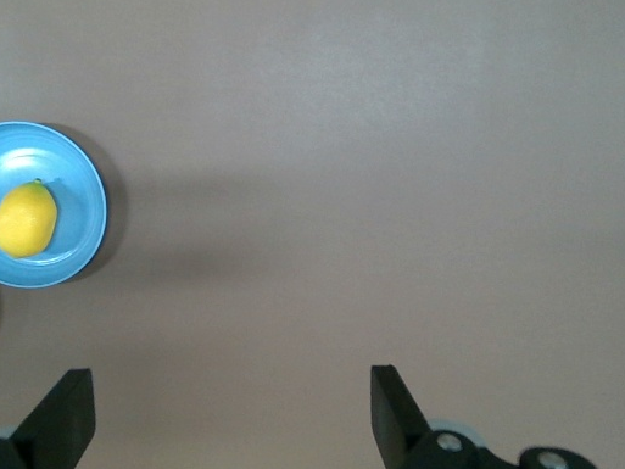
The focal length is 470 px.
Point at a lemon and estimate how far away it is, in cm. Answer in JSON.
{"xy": [24, 218], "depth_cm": 51.0}
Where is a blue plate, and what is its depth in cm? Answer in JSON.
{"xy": [3, 156], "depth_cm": 55.0}
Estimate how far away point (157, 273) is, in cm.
57.8
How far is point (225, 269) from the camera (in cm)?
57.6
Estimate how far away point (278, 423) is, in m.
0.60
